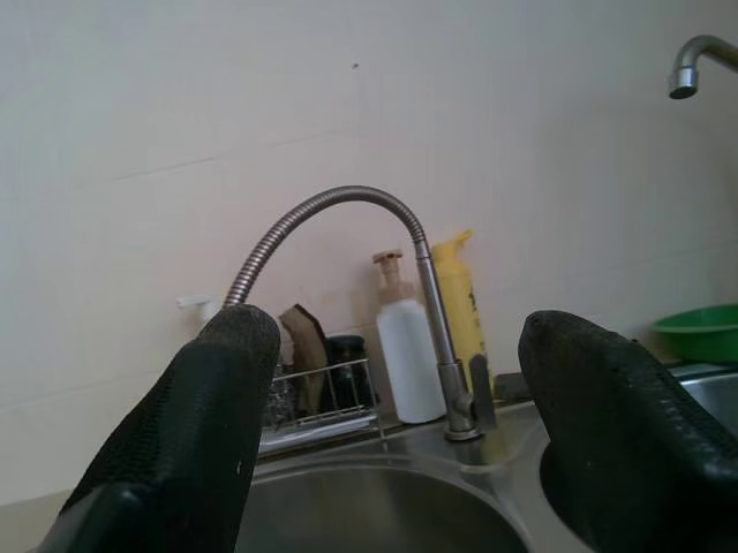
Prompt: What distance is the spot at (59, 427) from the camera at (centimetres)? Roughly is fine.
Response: 55 cm

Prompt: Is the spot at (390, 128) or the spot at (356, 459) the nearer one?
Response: the spot at (356, 459)

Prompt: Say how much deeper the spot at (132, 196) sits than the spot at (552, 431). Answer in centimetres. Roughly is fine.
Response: 49 cm

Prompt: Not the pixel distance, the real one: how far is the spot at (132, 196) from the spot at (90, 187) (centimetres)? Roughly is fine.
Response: 5 cm

